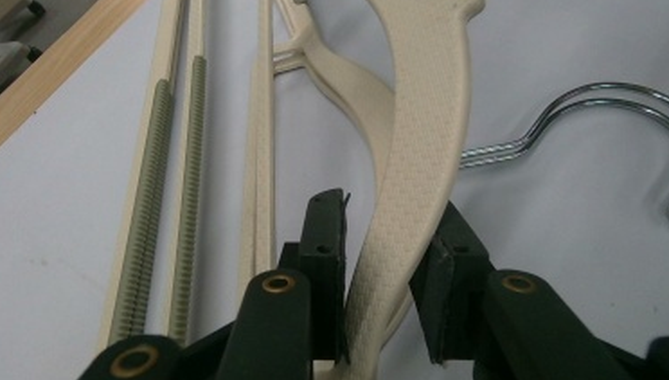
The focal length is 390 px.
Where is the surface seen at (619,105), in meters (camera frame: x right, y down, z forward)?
(0.099, -0.029, 0.134)

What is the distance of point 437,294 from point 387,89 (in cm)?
10.2

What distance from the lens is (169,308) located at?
14.9 centimetres

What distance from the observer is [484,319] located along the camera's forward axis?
0.230 ft

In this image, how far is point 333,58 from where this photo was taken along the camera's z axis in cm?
17.5

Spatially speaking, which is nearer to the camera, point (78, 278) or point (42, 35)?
point (78, 278)

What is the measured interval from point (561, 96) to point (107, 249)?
19.7cm

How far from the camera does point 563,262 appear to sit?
0.118 m

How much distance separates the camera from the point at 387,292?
77 millimetres

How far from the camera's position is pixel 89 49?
0.291 meters

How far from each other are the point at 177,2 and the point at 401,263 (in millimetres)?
230

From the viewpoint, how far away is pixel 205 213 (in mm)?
166

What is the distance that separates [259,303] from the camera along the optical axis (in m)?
0.064

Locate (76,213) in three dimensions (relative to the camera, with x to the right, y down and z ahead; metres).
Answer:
(-0.125, 0.011, 0.189)

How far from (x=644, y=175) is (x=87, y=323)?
0.695ft

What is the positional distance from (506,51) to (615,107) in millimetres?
46

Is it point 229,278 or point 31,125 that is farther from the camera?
point 31,125

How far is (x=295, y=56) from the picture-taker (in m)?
0.188

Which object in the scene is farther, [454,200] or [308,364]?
[454,200]

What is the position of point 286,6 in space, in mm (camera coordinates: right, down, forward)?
(-24, -93, 201)

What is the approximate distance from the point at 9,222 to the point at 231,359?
0.212m

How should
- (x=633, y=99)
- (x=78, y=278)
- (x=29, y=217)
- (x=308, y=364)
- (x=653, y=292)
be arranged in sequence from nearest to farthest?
(x=308, y=364) → (x=653, y=292) → (x=633, y=99) → (x=78, y=278) → (x=29, y=217)

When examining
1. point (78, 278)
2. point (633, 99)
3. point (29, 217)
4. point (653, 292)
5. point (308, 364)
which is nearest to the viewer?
point (308, 364)
